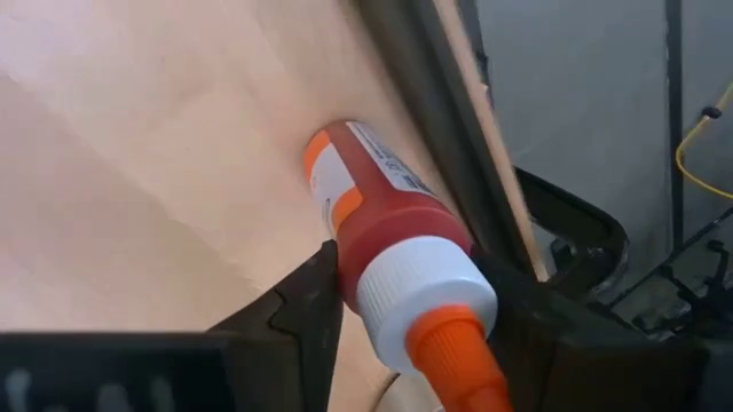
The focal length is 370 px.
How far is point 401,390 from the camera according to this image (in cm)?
23.1

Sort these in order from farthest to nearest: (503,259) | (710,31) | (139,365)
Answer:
(710,31)
(503,259)
(139,365)

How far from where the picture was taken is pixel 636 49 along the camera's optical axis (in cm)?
141.6

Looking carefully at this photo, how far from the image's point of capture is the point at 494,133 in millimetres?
165

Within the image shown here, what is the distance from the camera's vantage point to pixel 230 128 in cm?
14.0

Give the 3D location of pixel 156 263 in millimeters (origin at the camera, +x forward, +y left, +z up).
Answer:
(153, 86, -25)

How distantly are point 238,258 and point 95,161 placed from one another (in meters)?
0.066

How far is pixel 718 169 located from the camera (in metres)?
2.007

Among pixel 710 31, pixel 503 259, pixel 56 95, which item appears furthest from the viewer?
pixel 710 31

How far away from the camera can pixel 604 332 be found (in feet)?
0.204

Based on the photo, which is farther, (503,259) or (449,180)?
(503,259)

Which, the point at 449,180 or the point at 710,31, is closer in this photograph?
the point at 449,180

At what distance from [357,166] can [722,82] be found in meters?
2.352

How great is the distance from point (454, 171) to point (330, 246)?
9.1 centimetres

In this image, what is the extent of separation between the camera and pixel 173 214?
14.7 cm

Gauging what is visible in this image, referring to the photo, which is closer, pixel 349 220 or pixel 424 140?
pixel 349 220

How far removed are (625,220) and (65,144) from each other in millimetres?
2298

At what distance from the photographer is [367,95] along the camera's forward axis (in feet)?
0.503

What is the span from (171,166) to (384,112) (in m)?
0.087

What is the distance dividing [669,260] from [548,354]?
2854 mm

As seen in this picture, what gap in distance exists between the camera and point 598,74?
55.07 inches

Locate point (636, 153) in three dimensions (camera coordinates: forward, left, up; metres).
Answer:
(1.695, -1.256, 0.234)

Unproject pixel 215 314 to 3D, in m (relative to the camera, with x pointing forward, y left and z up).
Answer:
(0.174, 0.070, -0.052)
